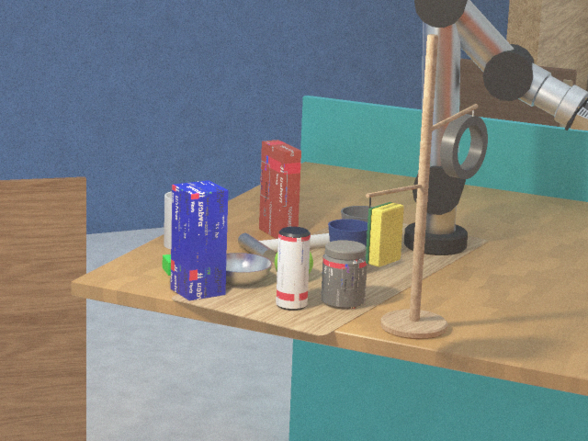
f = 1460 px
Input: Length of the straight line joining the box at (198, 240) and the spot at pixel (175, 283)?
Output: 0.3 ft
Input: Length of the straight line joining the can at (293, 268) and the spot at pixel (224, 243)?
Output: 0.5 ft
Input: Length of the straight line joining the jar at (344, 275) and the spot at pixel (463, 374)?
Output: 3.5 ft
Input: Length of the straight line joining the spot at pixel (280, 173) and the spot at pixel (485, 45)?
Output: 1.5 ft
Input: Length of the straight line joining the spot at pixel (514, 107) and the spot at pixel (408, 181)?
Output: 3.8 ft
